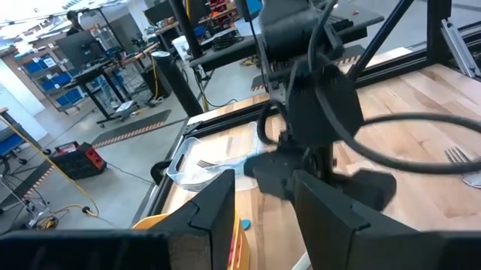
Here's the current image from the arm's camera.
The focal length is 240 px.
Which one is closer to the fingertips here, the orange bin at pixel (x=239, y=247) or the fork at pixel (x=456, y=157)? The orange bin.
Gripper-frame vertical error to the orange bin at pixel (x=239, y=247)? Down: 0.196 m.
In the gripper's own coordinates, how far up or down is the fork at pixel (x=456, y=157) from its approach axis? Down: 0.103 m.
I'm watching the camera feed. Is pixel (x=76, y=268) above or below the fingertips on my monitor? Below.
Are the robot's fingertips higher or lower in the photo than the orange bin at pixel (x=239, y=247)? Higher.
